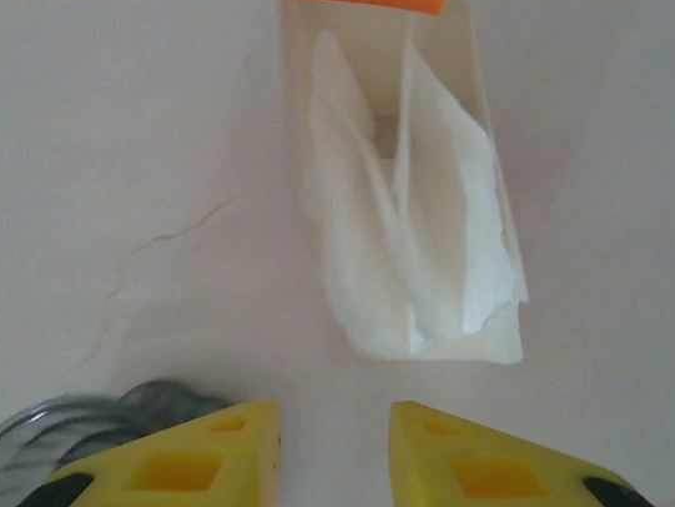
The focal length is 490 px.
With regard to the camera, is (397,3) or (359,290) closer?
(397,3)

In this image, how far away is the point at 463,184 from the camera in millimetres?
136

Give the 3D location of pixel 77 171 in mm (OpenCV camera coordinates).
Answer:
(-145, -46, 269)

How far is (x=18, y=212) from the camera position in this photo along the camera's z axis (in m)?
0.269

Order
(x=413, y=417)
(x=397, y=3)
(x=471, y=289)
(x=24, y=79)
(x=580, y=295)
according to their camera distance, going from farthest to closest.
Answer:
(x=24, y=79)
(x=580, y=295)
(x=471, y=289)
(x=397, y=3)
(x=413, y=417)

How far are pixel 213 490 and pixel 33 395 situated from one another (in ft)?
0.820

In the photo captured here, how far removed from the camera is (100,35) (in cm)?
27.6

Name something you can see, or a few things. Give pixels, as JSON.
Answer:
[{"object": "coffee filters", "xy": [412, 236]}]

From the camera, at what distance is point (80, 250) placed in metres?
0.264

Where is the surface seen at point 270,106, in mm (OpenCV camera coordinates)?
(-36, -79, 263)

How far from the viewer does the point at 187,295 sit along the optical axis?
0.256 metres

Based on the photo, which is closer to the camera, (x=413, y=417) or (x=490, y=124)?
(x=413, y=417)

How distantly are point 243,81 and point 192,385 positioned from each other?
164mm

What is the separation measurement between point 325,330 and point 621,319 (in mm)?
144

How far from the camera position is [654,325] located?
0.236m

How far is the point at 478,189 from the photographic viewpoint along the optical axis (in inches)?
5.39

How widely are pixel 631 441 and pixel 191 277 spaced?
22.9cm

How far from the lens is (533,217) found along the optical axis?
246 mm
